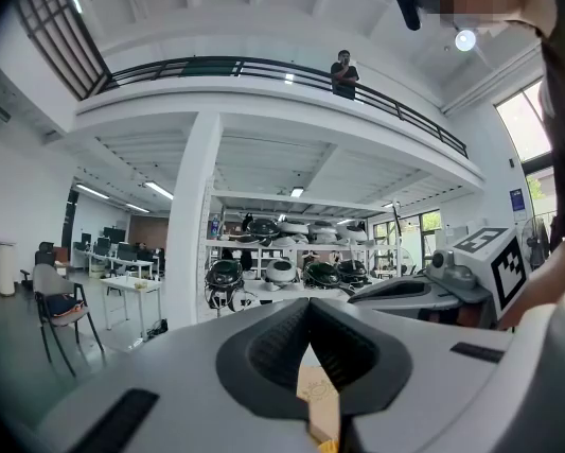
> Depth-wise, how much farther is the surface at <394, 189> than the surface at <376, 125> in meters?
1.50 m
> I'd like to know the distance between the surface at <423, 264> and the surface at <376, 125>. [meters]
4.74 m
> How far off is the surface at <403, 199> from whoever took this picture in meters?
4.03 m
> Pick the nearer of the surface at <213, 279> and the surface at <251, 125>.
the surface at <213, 279>
> Checking: how far is the surface at <266, 109> from my camera right now in meters?
1.38 m
> Estimate how far from the lens the surface at <423, 264> is. [meters]
3.87 m
> How far from the surface at <266, 109> is the surface at <251, 125> in meters?
0.23 m
> In the actual world, the surface at <394, 189> is how far from the surface at <213, 279> in meters?
3.82 m
